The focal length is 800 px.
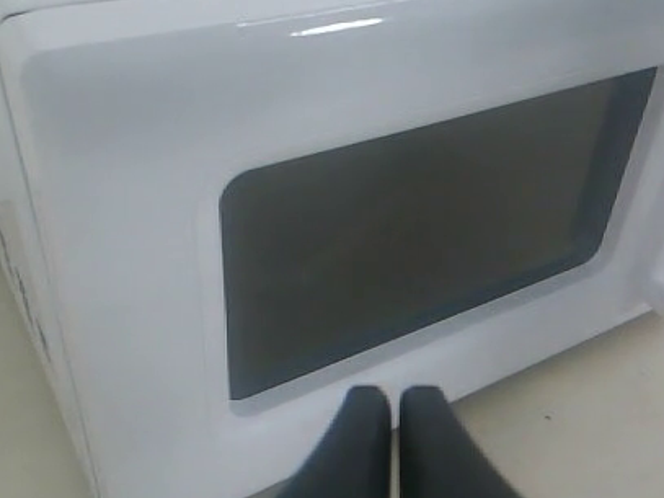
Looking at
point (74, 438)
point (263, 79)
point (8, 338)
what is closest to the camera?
point (263, 79)

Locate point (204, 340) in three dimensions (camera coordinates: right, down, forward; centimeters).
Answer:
(-4.8, 3.5, 31.1)

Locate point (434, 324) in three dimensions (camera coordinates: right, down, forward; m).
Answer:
(0.053, 0.039, 0.410)

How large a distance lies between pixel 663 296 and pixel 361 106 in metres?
0.272

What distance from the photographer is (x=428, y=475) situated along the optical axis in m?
0.085

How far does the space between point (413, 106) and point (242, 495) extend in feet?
0.683

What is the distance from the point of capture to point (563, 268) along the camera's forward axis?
43.8 centimetres

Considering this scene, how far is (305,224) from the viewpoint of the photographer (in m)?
0.311

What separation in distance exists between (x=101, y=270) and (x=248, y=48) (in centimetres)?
8.7

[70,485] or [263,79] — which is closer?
[263,79]

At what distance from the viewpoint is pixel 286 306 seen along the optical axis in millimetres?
335

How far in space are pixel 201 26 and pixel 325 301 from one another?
14.2cm

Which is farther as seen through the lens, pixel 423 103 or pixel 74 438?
pixel 74 438

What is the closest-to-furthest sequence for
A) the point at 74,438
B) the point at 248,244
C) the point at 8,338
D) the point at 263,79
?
1. the point at 263,79
2. the point at 248,244
3. the point at 74,438
4. the point at 8,338

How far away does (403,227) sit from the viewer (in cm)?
34.3

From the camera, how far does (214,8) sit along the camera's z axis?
0.250 meters

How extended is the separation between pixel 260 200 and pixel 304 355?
0.099m

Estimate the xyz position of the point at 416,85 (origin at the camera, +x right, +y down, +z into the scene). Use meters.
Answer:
(0.030, -0.058, 0.283)

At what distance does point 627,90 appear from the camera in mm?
353

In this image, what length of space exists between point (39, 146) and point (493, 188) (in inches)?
7.62

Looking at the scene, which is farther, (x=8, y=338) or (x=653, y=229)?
(x=8, y=338)

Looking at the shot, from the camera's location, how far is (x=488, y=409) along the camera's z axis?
467mm

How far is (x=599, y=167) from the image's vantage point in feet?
1.263
